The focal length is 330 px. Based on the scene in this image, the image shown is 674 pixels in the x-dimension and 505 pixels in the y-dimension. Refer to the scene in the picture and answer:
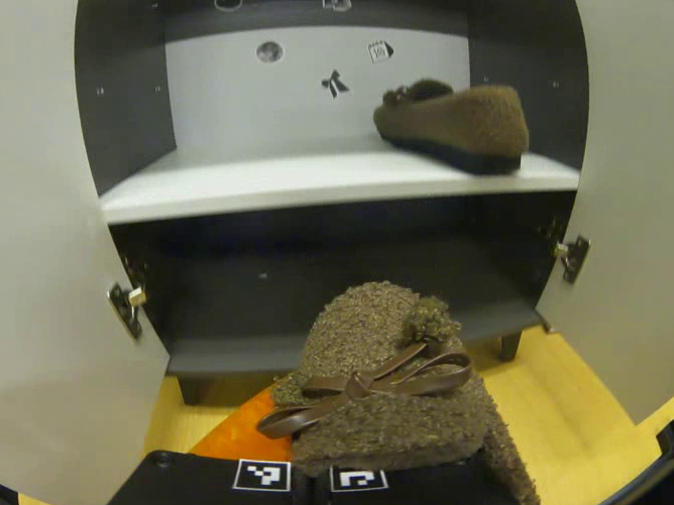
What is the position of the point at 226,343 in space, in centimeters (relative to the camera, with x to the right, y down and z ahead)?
(-12.1, 11.5, 33.0)

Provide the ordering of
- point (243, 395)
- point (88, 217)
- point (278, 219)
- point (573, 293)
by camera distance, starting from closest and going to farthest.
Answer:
point (88, 217)
point (573, 293)
point (243, 395)
point (278, 219)

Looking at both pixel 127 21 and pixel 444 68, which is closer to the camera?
pixel 127 21

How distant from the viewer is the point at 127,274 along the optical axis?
0.24m

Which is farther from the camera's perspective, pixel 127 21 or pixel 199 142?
pixel 199 142

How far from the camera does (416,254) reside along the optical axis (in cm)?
49.8

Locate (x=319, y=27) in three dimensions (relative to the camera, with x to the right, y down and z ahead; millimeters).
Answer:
(-20, -384, 375)

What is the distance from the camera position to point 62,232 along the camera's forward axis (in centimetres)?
15.1

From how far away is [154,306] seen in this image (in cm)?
30.9

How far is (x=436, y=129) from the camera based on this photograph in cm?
25.8

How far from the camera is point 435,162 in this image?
285mm

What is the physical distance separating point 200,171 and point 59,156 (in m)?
0.15

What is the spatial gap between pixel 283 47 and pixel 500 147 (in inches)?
14.32

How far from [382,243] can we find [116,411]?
1.511ft

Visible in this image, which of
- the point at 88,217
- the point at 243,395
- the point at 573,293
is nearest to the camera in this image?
the point at 88,217

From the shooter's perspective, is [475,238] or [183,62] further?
[475,238]

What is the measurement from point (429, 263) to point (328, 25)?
1.463 ft

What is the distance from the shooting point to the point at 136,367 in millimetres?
233

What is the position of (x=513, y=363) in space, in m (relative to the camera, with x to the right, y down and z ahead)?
(0.275, 0.198, 0.423)

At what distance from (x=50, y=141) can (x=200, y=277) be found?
1.099 feet

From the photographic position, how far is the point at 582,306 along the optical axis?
0.968 feet

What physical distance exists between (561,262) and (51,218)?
492 millimetres

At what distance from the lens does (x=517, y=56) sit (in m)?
0.34
